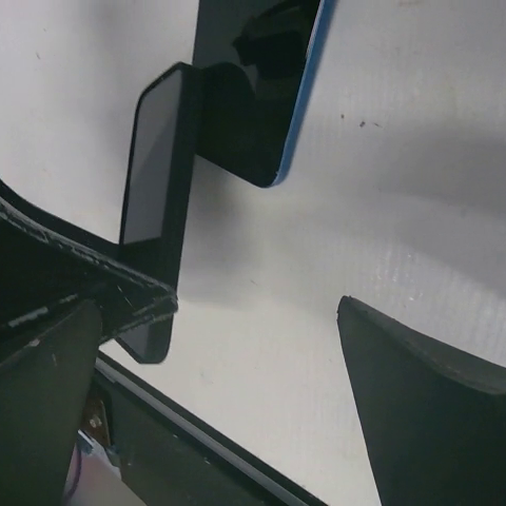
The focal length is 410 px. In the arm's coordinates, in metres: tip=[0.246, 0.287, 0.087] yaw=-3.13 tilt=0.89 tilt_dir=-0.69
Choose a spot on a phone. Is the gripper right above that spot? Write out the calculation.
Phone: at (258, 47)
Where the gripper would land: (328, 254)
Error right in the image ~ -0.038 m
Error up in the image ~ 0.092 m
Image right, in the arm's axes = (cos(yaw), sin(yaw)) = (cos(-3.13), sin(-3.13)) = (-1.000, -0.012)
Image up, in the arm's axes = (-sin(yaw), cos(yaw)) = (0.012, -1.000)
Move = error right * image right + error up * image up = -0.038 * (-1.000, -0.012) + 0.092 * (0.012, -1.000) = (0.039, -0.092) m
New position = tip + move = (0.246, 0.287) + (0.039, -0.092) = (0.285, 0.195) m
Distance to move = sqrt(0.039**2 + (-0.092)**2) = 0.100 m
Lined up (within 0.02 m)? 0.100 >= 0.02, so no
